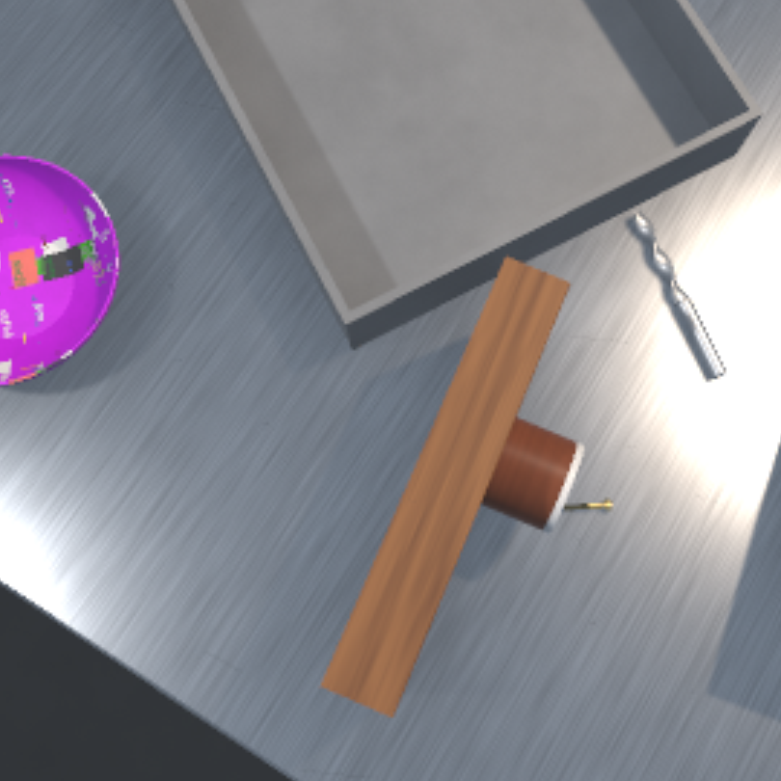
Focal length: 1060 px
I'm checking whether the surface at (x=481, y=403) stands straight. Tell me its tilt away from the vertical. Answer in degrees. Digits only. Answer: 90
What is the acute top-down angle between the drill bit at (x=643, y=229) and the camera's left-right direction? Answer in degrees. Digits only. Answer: 67
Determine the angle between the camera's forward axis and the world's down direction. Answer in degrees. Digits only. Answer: 12
